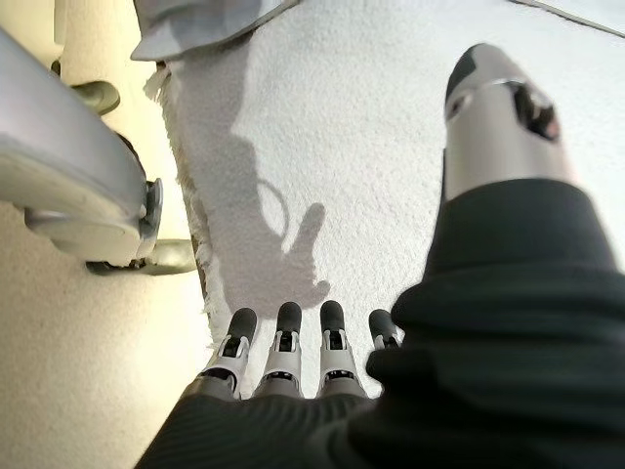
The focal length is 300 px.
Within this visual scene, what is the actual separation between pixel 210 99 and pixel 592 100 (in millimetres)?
406

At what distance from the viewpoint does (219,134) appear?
1.094 ft

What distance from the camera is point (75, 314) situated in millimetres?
490

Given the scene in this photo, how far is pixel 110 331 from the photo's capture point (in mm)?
503

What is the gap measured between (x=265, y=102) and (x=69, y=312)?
18.27 inches

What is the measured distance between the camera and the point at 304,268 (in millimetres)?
299

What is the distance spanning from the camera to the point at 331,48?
0.300 metres

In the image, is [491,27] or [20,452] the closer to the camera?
[491,27]

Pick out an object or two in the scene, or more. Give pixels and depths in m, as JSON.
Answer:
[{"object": "blanket", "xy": [371, 146], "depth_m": 0.288}]

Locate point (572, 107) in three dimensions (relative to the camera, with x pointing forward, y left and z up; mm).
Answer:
(304, -266, 133)

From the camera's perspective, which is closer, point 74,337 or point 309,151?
point 309,151

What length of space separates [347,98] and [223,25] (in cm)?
16.9

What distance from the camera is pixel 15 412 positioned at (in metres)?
0.437

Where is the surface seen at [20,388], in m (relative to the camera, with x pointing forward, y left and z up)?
(0.447, 0.432, -0.223)

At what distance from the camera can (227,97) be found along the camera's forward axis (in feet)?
1.092

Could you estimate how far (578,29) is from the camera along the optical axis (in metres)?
0.329

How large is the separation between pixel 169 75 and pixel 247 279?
0.901ft
